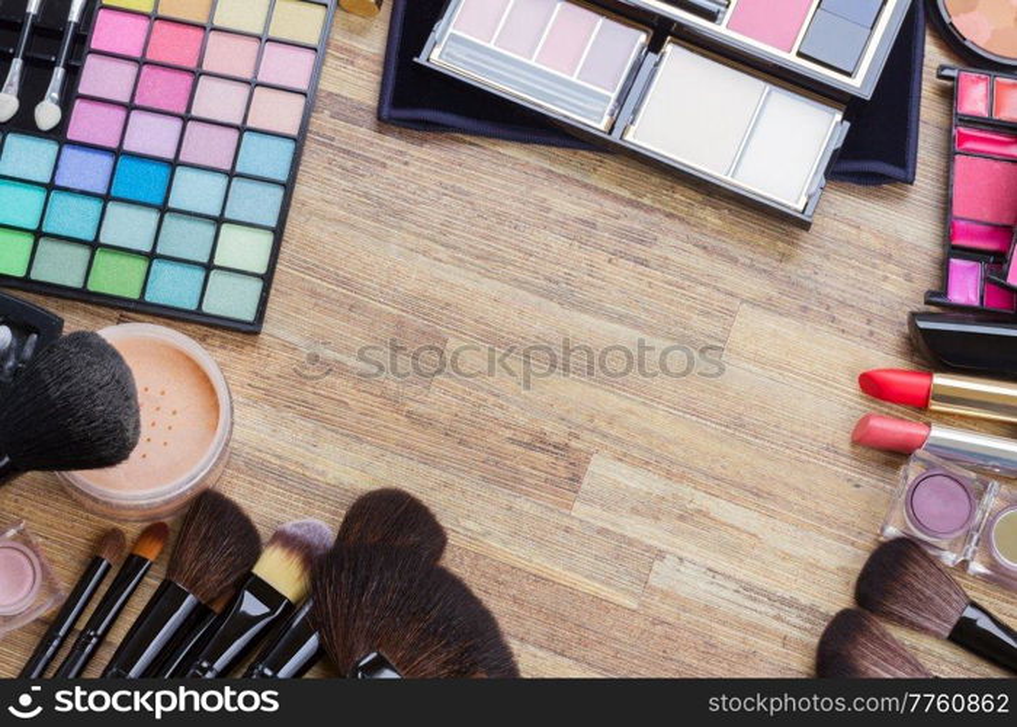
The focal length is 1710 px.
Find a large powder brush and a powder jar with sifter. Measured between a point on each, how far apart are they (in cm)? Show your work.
Large powder brush: at (406, 617), depth ≈ 60.6 cm
Powder jar with sifter: at (164, 428), depth ≈ 63.8 cm
Offset in the image plane ≈ 11.3 cm
Depth offset = 63.8 - 60.6 = 3.2 cm
Distance = √(offset in the image plane² + depth offset²) = √(11.3² + 3.2²) = 11.7 cm
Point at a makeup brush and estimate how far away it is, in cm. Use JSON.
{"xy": [353, 529], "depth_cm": 63.4}
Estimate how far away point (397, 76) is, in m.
0.676
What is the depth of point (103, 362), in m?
0.575
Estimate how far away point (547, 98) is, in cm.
66.3
